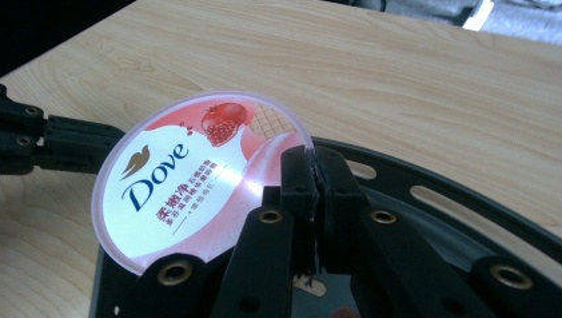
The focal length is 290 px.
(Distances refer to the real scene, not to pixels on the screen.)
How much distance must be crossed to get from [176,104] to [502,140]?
0.712 ft

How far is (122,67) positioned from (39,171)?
13.8 cm

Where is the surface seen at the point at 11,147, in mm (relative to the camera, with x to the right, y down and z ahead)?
(-130, -5, 137)

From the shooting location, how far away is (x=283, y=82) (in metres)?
0.268

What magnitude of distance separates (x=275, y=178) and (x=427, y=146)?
0.155m

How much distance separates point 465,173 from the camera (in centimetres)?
19.1

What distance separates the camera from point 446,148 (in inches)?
8.03

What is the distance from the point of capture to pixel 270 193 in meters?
0.090

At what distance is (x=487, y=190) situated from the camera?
0.182m

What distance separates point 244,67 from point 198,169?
0.624 ft

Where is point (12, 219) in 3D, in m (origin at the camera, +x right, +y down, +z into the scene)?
(-0.193, 0.044, 0.205)

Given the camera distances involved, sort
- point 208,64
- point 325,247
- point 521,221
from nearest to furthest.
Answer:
point 325,247, point 521,221, point 208,64

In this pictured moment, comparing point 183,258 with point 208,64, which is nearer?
point 183,258

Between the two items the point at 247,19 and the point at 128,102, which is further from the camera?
the point at 247,19

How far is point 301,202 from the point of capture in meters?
0.079

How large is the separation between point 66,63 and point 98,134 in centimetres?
23.9

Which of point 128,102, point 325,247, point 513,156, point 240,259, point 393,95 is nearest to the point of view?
point 240,259

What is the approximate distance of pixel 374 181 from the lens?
17.4 cm

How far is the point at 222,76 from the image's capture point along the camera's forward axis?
283mm

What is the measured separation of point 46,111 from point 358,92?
0.971ft

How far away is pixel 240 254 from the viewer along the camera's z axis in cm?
6.1

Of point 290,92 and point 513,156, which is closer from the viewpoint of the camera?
point 513,156

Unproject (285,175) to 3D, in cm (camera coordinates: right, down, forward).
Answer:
(0.1, 0.5, 8.8)
